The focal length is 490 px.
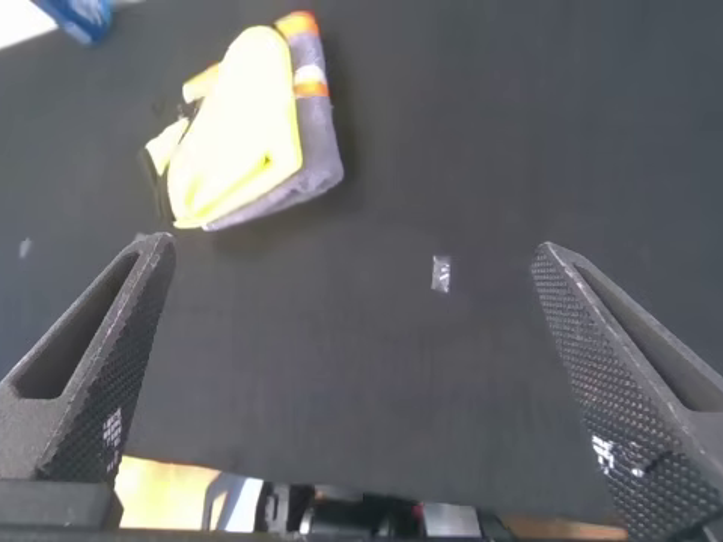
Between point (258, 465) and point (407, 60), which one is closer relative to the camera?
point (258, 465)

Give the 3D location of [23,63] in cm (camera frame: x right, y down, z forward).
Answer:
(-54.6, -33.6, 73.6)

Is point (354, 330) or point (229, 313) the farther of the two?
point (229, 313)

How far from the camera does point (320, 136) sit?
0.443 metres

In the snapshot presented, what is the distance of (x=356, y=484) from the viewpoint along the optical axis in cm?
39.1

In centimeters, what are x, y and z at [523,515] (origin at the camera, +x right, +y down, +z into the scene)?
(11.3, 17.2, 35.3)

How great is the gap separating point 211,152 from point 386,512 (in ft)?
1.119

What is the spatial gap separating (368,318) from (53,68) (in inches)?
25.59

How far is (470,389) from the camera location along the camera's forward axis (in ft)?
1.258

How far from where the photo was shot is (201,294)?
0.492 meters

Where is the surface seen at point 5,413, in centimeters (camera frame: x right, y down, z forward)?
(-5.8, 2.3, 7.3)

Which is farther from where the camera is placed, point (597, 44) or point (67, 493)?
point (597, 44)

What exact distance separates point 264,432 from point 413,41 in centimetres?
40.1

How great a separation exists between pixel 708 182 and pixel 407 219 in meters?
0.218

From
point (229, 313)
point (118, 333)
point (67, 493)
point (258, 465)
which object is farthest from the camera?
point (229, 313)

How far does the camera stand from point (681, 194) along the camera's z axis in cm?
37.7

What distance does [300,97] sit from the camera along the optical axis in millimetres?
453

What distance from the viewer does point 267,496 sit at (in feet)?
1.414

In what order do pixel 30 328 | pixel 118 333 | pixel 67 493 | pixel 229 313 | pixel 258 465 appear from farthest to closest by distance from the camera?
1. pixel 30 328
2. pixel 229 313
3. pixel 258 465
4. pixel 118 333
5. pixel 67 493

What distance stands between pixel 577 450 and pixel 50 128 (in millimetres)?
752

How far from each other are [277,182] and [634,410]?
0.368 meters

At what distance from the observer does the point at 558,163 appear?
0.412 metres

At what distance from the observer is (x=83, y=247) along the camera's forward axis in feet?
1.880
